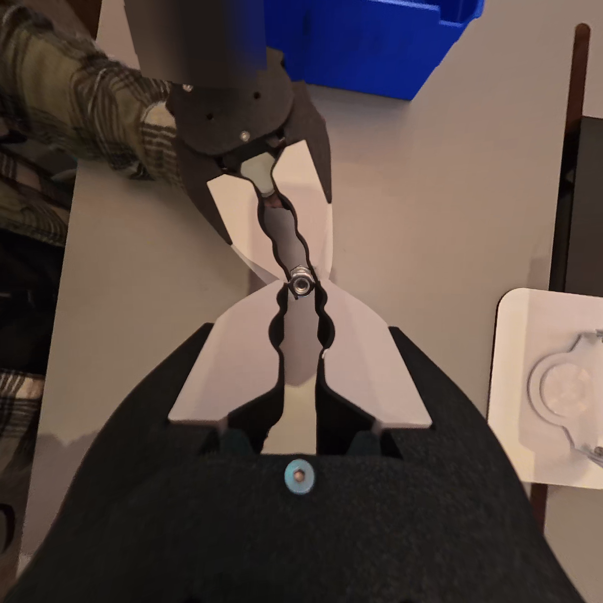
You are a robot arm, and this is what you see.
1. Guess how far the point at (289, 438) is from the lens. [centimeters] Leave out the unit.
29.6
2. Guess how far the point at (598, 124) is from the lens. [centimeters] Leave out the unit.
31.5
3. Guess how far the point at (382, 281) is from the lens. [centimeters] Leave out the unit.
30.5
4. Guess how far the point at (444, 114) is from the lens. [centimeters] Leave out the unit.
31.2
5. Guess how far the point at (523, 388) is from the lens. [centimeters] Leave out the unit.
30.1
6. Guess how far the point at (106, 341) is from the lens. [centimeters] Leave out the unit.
29.4
